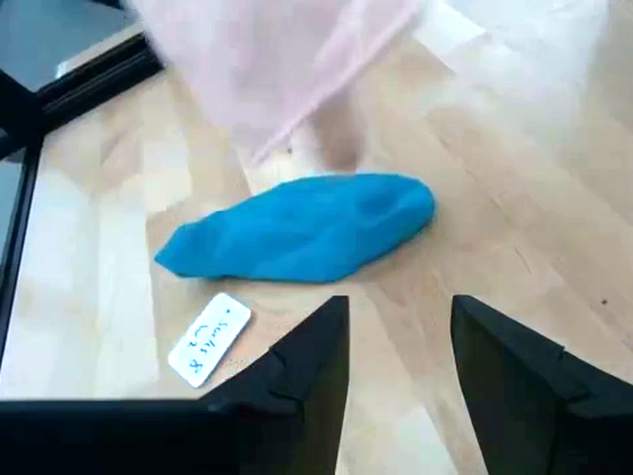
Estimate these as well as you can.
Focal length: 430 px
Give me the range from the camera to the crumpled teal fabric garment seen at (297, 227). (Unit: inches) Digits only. 10.5
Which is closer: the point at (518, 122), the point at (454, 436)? point at (454, 436)
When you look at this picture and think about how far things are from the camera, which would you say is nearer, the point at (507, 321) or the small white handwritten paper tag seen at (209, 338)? point at (507, 321)
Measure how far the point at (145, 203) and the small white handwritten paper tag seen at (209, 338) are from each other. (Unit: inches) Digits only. 6.3
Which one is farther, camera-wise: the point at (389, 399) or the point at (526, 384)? point at (389, 399)
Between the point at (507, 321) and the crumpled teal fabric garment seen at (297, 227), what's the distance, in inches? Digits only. 7.4
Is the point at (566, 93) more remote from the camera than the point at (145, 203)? No
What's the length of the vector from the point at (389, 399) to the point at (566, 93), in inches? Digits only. 8.7
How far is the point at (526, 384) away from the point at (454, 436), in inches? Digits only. 5.5
